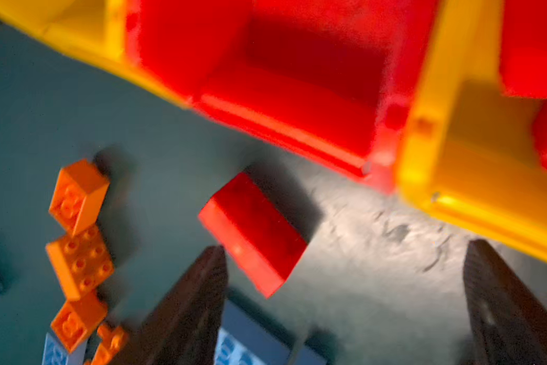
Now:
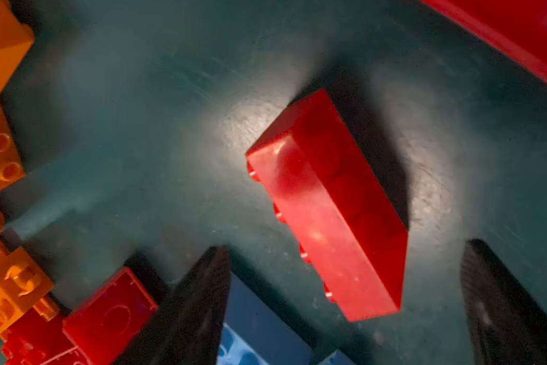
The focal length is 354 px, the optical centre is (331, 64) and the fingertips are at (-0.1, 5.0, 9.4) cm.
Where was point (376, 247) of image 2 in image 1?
[270, 251]
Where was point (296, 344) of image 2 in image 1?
[276, 345]
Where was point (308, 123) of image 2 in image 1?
[230, 192]
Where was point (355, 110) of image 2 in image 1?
[272, 181]
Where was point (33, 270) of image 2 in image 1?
[125, 337]
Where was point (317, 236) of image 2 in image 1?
[238, 250]
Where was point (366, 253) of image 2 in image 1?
[261, 253]
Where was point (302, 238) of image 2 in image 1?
[233, 253]
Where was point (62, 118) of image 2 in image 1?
[130, 226]
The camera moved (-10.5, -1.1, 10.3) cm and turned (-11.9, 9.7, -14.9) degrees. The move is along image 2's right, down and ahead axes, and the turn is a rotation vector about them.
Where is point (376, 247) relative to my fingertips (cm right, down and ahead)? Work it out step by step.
Same point in image 1: (270, 251)
Lens distortion: small
With the camera's turn undone = (270, 251) rotated by (11.9, -9.7, 14.9) degrees = (177, 145)
Disparity in x = 177 - 376 = -199 px
Pixels from centre = 177 - 331 = -154 px
Depth = (focal length * move right - pixels from centre * move ahead) / disparity = (354 * (-10.5) - (-154) * 10.3) / (-199) = (-3717 - (-1586.2)) / (-199) = -2130.8 / (-199) = 10.7 cm
Right of the camera ≈ 1.4 cm
Down from the camera ≈ 5.2 cm
From the fingertips = (right, down, depth) - fingertips = (1.4, 5.2, 10.7) - (-0.1, 5.0, 9.4) = (1.5, 0.2, 1.3) cm
Would the fingertips close on that exact spot? maybe
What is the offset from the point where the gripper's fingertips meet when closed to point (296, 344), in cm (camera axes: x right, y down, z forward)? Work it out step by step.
Same point in image 1: (276, 345)
Lens distortion: small
With the camera's turn undone = (276, 345) rotated by (11.9, -9.7, 14.9) degrees = (166, 224)
Disparity in x = 166 - 296 = -130 px
Pixels from centre = 166 - 331 = -165 px
Depth = (focal length * move right - pixels from centre * move ahead) / disparity = (354 * (-10.5) - (-165) * 10.3) / (-130) = (-3717 - (-1699.5)) / (-130) = -2017.5 / (-130) = 15.5 cm
Right of the camera ≈ -1.5 cm
Down from the camera ≈ 11.5 cm
From the fingertips = (right, down, depth) - fingertips = (-1.5, 11.5, 15.5) - (-0.1, 5.0, 9.4) = (-1.4, 6.5, 6.1) cm
Would the fingertips close on that exact spot? no
